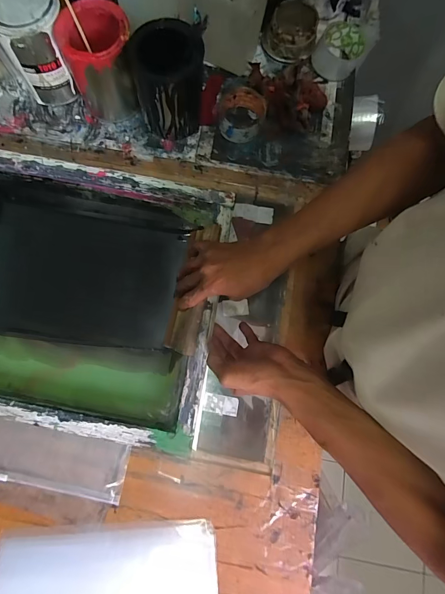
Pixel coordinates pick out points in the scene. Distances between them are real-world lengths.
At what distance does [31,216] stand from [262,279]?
40.4 cm

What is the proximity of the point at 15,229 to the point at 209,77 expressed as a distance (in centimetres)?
44.7

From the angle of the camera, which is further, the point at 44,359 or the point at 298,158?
the point at 298,158

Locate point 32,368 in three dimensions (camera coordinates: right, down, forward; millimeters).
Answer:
(-294, 107, 486)

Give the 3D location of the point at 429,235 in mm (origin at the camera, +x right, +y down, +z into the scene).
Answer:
(171, -54, 281)

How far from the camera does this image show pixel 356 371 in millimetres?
359

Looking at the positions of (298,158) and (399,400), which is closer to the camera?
(399,400)

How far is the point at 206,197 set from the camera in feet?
1.666

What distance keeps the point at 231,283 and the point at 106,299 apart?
224 mm

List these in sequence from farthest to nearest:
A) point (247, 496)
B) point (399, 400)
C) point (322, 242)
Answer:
point (247, 496) → point (322, 242) → point (399, 400)

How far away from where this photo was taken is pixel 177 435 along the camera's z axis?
0.463 meters

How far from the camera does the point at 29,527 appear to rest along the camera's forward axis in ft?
1.531

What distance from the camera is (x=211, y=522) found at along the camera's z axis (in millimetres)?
495

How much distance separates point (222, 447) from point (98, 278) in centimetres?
32.7

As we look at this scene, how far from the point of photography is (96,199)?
52.6cm

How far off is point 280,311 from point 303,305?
3.8 centimetres

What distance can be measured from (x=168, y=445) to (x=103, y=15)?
646mm

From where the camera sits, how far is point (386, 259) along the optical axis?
33.9 cm

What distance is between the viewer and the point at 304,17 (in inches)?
22.38

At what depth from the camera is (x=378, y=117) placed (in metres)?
0.609

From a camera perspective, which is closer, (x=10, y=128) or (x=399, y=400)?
(x=399, y=400)

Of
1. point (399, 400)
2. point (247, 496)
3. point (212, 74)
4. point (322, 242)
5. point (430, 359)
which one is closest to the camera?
point (430, 359)

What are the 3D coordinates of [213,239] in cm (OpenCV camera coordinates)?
(-1.5, -8.6, 45.7)
